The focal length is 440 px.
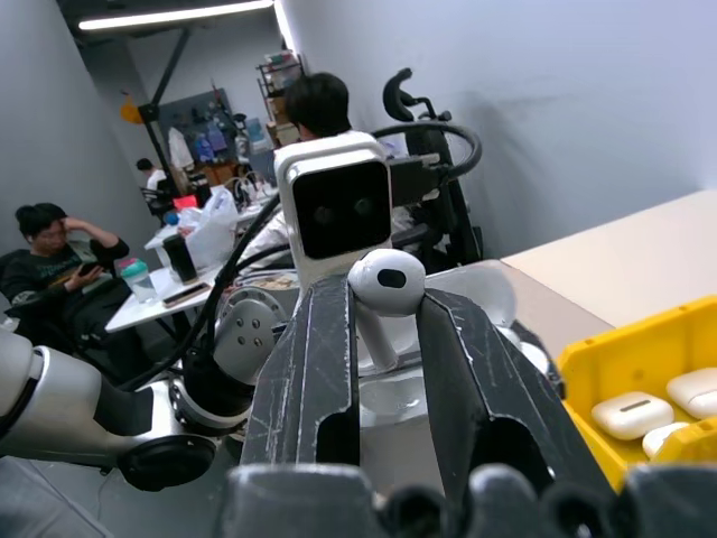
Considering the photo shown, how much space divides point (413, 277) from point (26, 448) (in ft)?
0.934

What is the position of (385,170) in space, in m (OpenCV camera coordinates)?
(0.013, -0.039, 0.179)

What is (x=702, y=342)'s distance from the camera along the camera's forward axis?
0.356m

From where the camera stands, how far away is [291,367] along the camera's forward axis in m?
0.065

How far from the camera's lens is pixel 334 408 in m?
0.059

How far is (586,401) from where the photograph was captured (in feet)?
1.160

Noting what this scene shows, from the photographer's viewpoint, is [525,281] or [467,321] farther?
[525,281]

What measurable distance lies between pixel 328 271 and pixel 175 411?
0.190m

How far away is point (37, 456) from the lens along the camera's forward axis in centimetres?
26.7

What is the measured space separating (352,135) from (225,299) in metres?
0.144

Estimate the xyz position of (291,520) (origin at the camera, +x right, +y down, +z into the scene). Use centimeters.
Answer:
(-0.6, 2.6, 4.5)

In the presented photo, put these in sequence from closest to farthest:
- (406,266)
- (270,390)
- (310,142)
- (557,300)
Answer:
(270,390) → (406,266) → (310,142) → (557,300)

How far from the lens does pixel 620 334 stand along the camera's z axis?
345 millimetres

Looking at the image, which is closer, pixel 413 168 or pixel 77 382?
pixel 413 168

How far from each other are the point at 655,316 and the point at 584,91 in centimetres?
76.6

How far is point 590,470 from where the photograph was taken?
5.8 cm

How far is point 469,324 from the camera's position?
7.5 cm

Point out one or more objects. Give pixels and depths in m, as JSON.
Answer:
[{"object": "short stem", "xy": [378, 341], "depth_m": 0.140}]
